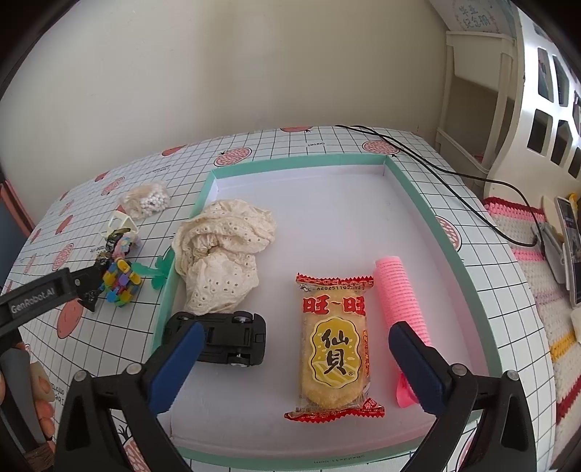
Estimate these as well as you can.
what is distance of the surface at <128, 137> to the camera
In mm, please. Answer in a sentence.
The estimated depth of the surface at <128, 137> from the camera is 441 mm.

what is distance of the surface at <425, 110> to the camera
In mm, please. Answer in a sentence.
The estimated depth of the surface at <425, 110> from the camera is 385 mm.

what is distance of the surface at <361, 119> to the camera
In mm, please. Answer in a sentence.
The estimated depth of the surface at <361, 119> from the camera is 435 mm.

what is distance of the surface at <269, 70> to the camera
In mm, please. Answer in a sentence.
The estimated depth of the surface at <269, 70> from the camera is 356 mm.

what is distance of the surface at <216, 348> to the camera
In mm, please. Answer in a sentence.
The estimated depth of the surface at <216, 348> from the camera is 122 mm.

what is distance of the surface at <263, 149> to the camera
In mm, please. Answer in a sentence.
The estimated depth of the surface at <263, 149> from the camera is 355 mm.

What's the depth of the surface at <296, 362> in this frame (mm)? Answer in a sentence.
The estimated depth of the surface at <296, 362> from the camera is 137 mm.

